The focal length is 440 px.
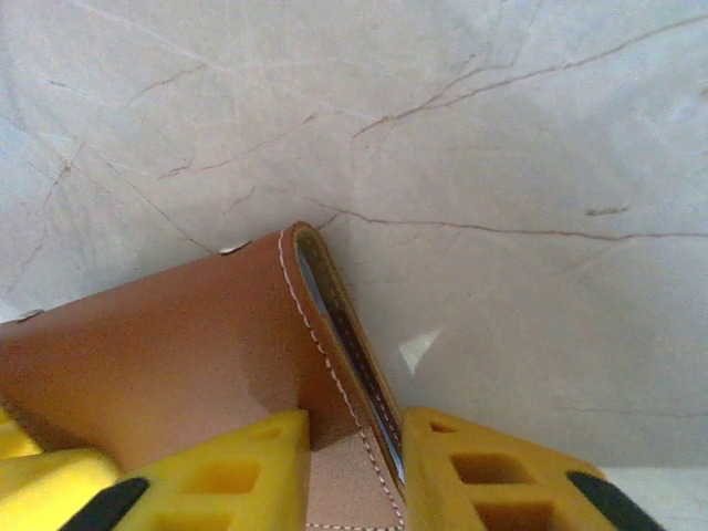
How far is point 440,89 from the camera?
0.202ft

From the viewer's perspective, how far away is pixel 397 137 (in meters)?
0.068

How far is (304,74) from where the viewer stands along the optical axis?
70 millimetres

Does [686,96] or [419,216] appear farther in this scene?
[419,216]

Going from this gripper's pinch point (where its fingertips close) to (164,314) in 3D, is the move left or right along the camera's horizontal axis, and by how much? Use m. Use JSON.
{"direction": "left", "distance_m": 0.041}

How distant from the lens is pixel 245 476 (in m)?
0.071

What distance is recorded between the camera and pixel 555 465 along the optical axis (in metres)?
0.065

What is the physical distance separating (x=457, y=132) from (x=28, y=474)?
0.130 m

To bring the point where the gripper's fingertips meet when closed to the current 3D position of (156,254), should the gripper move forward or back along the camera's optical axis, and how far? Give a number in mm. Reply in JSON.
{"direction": "forward", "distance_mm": 22}

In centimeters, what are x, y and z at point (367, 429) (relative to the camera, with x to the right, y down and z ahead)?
(0.4, 3.2, 8.5)

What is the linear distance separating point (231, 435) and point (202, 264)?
0.112ft

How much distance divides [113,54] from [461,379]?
96 mm

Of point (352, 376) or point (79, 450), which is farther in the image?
point (79, 450)

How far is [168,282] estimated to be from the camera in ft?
0.307

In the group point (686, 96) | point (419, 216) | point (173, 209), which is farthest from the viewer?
point (173, 209)

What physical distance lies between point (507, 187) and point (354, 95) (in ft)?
0.090

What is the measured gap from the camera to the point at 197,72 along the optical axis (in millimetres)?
80

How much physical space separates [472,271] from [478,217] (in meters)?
0.010

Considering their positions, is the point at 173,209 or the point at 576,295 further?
the point at 173,209

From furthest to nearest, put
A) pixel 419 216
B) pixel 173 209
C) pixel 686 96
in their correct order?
pixel 173 209
pixel 419 216
pixel 686 96

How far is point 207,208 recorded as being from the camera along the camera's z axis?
0.317 ft

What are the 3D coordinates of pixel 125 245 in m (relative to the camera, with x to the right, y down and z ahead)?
(-0.062, -0.006, 0.120)

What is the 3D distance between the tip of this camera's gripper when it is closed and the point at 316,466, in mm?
12

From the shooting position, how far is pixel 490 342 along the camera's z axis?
79 mm

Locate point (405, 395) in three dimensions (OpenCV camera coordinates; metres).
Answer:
(0.013, 0.029, 0.097)

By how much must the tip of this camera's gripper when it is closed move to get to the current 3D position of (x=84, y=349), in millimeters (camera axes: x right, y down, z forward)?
(-67, -15, 14)

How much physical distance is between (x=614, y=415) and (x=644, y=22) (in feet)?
0.198
